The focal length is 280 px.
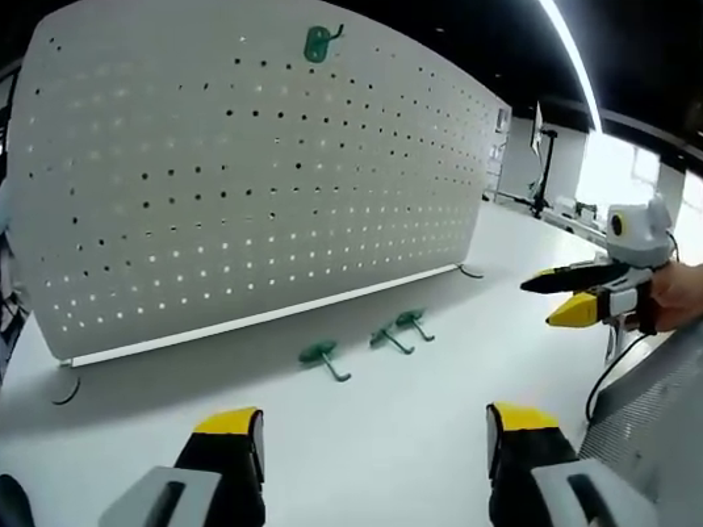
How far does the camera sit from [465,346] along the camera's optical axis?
31.5 centimetres

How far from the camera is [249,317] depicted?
30.9cm

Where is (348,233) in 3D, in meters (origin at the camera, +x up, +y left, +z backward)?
(0.038, 0.004, -0.351)

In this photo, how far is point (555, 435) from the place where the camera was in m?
0.062

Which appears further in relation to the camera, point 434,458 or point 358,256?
point 358,256

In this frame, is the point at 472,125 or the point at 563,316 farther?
the point at 472,125

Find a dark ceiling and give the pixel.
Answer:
(447,12)

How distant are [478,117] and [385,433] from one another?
50.1 centimetres

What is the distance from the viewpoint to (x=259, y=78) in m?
0.209

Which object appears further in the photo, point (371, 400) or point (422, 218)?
point (422, 218)

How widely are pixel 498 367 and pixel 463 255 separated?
1.044ft

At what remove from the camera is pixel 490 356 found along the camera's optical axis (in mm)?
299

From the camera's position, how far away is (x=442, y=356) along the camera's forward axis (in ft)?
0.971

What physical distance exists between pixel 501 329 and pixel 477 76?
4649 millimetres

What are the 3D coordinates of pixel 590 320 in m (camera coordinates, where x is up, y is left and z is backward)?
(-0.046, -0.205, -0.170)

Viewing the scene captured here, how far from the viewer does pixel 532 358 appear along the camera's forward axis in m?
0.297

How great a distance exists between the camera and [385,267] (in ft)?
1.377

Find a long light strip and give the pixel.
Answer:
(563, 30)

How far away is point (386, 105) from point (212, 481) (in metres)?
0.366
